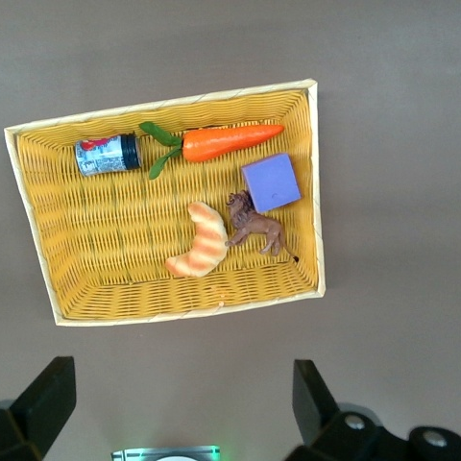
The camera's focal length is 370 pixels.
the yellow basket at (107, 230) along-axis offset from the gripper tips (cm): 39
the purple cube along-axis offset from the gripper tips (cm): 33
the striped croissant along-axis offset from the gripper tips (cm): 36
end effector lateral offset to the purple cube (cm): right by 9
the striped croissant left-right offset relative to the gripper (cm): right by 1
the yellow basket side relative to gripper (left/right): left
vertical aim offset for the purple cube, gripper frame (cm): up by 9
